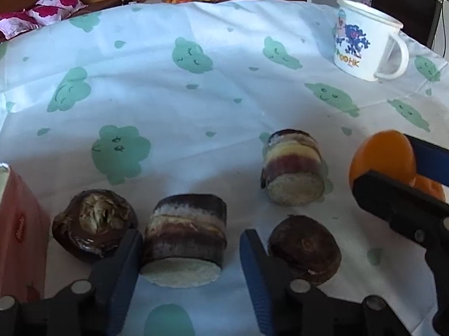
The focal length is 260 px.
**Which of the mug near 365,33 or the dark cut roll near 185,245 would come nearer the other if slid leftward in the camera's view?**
the mug

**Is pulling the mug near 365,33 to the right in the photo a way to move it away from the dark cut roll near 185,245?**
yes

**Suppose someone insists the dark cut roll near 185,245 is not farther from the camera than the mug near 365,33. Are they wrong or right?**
right

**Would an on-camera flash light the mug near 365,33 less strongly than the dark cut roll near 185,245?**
yes

